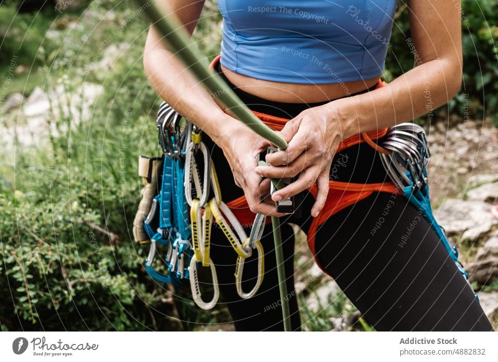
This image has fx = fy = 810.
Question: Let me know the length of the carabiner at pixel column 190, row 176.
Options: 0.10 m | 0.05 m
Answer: 0.10 m

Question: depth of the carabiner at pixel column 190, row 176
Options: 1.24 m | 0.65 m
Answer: 1.24 m

